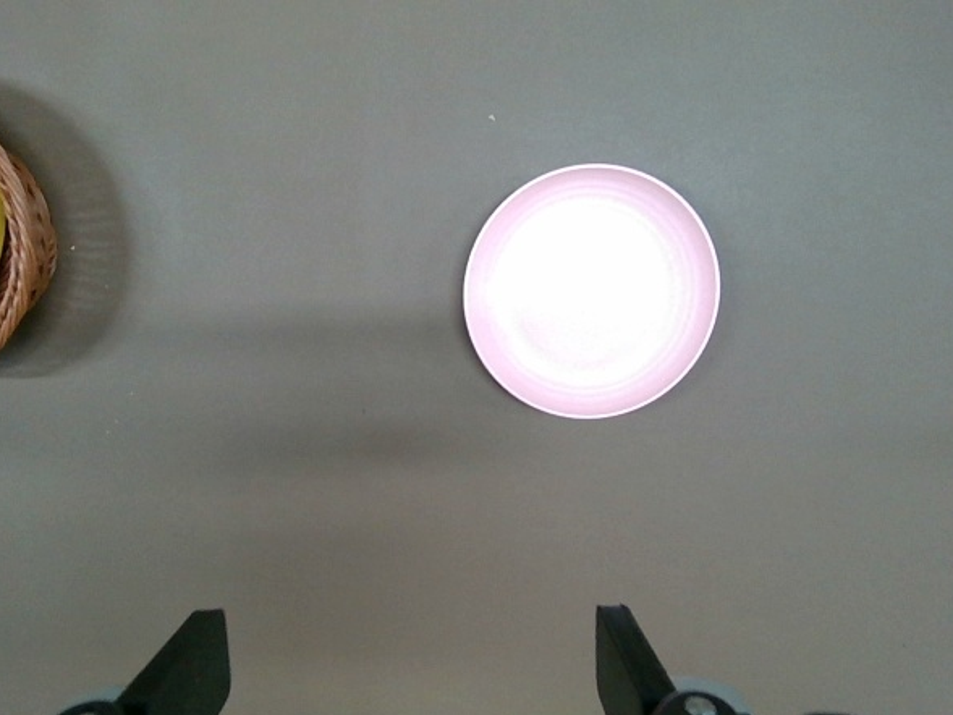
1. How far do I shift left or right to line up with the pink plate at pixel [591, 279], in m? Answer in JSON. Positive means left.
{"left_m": -0.124}
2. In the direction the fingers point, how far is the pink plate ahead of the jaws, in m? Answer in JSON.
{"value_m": 0.349}
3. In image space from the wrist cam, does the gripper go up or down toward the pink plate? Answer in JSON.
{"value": "up"}
